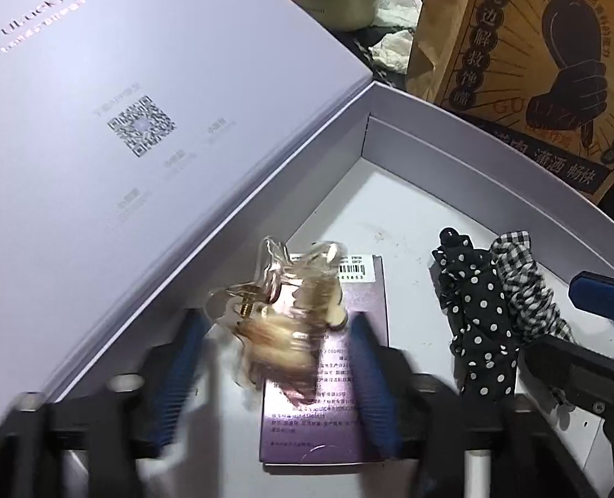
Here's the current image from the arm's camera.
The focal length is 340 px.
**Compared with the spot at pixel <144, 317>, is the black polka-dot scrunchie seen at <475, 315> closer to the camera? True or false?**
false

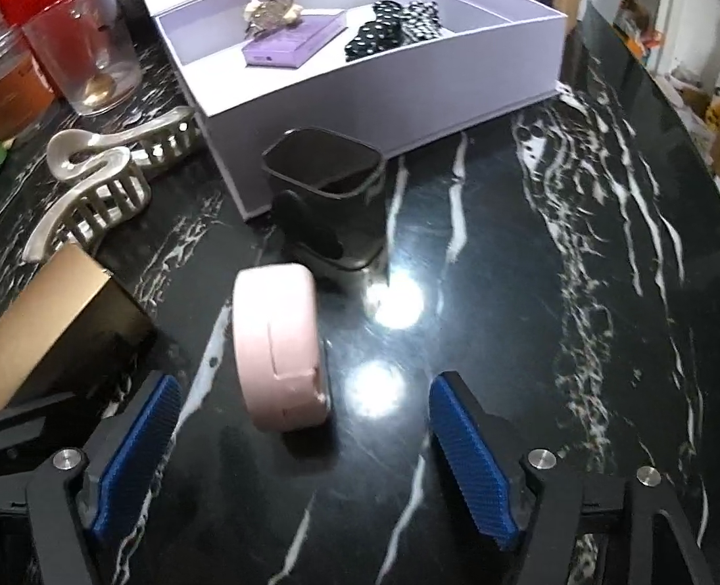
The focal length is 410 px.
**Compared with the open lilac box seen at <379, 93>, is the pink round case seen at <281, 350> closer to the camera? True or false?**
true

